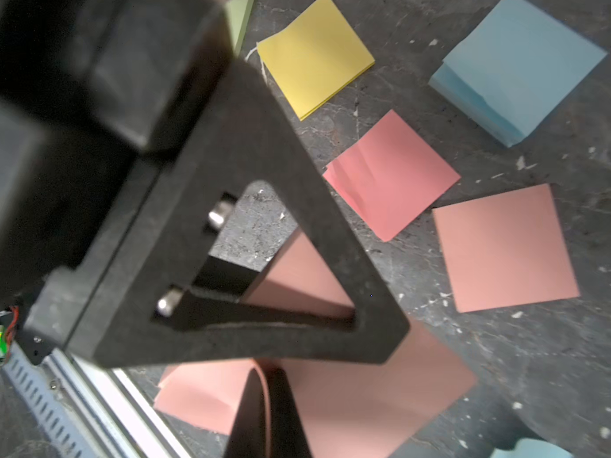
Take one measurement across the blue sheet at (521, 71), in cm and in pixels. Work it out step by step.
Actual size ≈ 7.7 cm
Edges: (476, 28), (556, 105)
Apparent size = √((556 - 476)² + (105 - 28)²) = 111 px
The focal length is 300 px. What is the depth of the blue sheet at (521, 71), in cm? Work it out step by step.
Depth = focal length · actual size / apparent size = 300 · 7.7 / 111 = 20.8 cm
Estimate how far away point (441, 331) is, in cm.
23.6
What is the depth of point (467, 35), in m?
0.240
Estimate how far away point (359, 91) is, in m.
0.261
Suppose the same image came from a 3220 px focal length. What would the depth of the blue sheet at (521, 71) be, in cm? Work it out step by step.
Depth = focal length · actual size / apparent size = 3220 · 7.7 / 111 = 223.4 cm
